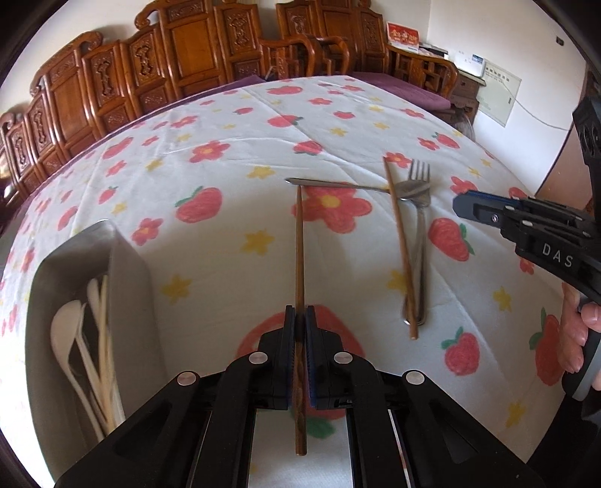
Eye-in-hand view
The segment joining the chopstick at pixel (299, 240) and the bin at pixel (128, 270) has a length of 0.127 m.
The segment joining the surface at (444, 330) and the surface at (436, 194) has a length of 0.151 m.
The segment joining the surface at (369, 142) and the surface at (215, 142) has a length of 0.210 m.
The segment joining the surface at (206, 91) and the surface at (370, 199) has a length of 1.079 m.
In camera coordinates, the bin at pixel (128, 270) has a depth of 0.124 m.
Of the two, the chopstick at pixel (299, 240) and the surface at (206, 91), the farther is the surface at (206, 91).
The surface at (369, 142) sits 0.270 m from the camera.
The z-distance from the camera to the surface at (370, 199) is 0.206 m.
